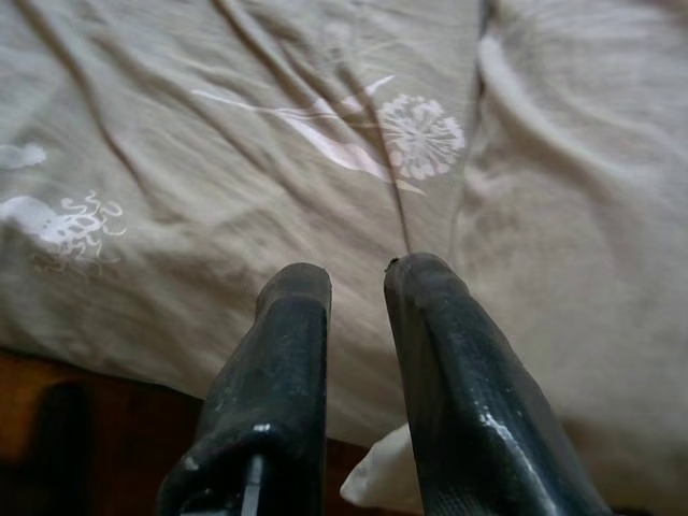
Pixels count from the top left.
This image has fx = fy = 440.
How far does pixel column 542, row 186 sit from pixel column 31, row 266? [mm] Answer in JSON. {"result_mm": 265}
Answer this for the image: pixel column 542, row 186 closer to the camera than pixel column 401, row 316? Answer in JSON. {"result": false}
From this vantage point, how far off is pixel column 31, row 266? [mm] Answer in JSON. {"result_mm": 236}
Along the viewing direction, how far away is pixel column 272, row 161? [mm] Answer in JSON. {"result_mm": 253}
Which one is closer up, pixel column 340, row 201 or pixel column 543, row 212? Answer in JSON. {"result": "pixel column 543, row 212"}
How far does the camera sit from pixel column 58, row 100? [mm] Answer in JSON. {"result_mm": 245}
